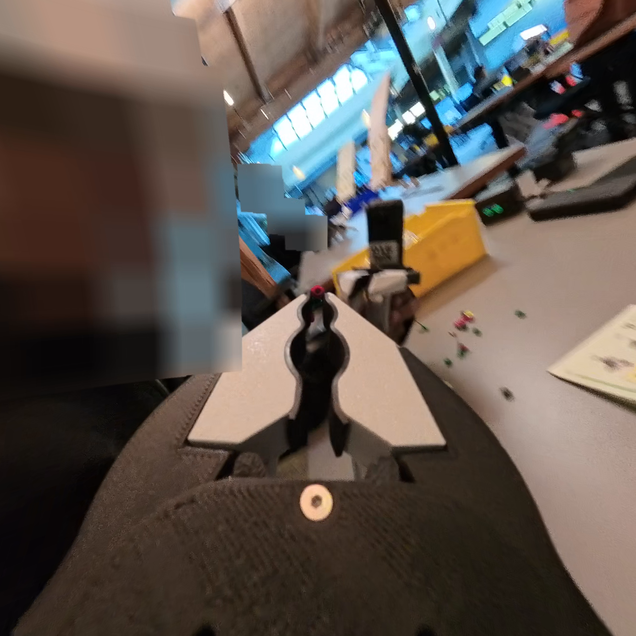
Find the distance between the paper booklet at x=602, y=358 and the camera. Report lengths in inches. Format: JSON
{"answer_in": 9.0}

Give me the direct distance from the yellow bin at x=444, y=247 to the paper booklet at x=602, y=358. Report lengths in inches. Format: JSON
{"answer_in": 11.7}

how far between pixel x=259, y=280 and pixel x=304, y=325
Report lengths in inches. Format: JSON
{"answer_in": 76.0}

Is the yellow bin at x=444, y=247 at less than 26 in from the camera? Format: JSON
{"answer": true}

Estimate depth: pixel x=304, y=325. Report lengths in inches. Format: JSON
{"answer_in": 4.1}

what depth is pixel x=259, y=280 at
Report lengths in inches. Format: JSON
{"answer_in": 77.4}

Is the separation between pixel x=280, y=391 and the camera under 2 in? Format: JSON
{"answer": false}

